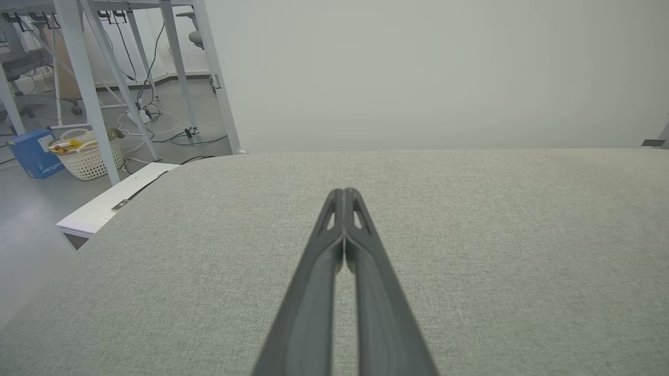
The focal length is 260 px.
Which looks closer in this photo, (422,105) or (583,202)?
(583,202)

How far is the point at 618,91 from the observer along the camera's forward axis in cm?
58.8

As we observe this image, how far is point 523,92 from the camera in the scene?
60.9 centimetres

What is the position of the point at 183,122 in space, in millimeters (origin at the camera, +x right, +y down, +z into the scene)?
(-1047, -391, 1740)

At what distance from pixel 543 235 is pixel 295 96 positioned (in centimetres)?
58.2

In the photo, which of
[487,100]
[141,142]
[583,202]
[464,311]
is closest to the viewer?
[464,311]

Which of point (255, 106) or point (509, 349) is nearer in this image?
point (509, 349)

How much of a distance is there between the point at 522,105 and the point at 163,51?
3.067 meters

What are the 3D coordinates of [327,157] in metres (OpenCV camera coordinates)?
(-0.012, -0.039, 0.457)

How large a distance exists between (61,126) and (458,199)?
105.22 inches

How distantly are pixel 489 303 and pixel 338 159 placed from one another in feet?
0.980

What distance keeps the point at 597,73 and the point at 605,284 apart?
0.618m

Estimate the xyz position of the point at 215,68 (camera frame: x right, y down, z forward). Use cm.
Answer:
(-30.5, -28.2, 63.9)

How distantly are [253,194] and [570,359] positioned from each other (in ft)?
1.193

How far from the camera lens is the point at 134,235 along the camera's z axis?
0.313 meters

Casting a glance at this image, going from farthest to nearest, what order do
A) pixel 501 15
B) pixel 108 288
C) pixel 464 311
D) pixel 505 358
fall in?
1. pixel 501 15
2. pixel 108 288
3. pixel 464 311
4. pixel 505 358

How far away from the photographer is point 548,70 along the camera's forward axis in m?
0.577

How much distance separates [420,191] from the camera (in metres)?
0.345

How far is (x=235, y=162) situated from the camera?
0.467m

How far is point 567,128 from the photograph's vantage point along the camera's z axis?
0.651m

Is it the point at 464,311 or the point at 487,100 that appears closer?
the point at 464,311

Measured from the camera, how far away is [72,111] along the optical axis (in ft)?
6.672

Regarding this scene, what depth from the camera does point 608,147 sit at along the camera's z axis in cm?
67.1
